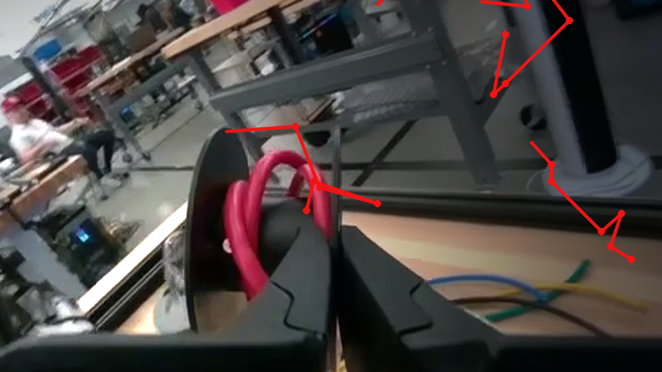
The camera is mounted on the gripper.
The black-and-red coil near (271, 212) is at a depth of 0.4 feet.
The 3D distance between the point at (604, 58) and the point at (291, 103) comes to 4.7 feet.
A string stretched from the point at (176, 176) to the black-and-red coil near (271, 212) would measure 12.5 feet.
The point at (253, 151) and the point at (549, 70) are 4.3 feet apart.
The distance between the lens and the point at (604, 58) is 6.8 feet.
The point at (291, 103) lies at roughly 6.8 feet from the camera.
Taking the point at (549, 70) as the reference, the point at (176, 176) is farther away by 7.9 feet.
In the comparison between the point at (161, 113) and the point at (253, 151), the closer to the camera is the point at (253, 151).
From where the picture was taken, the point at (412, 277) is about 0.3 feet away.
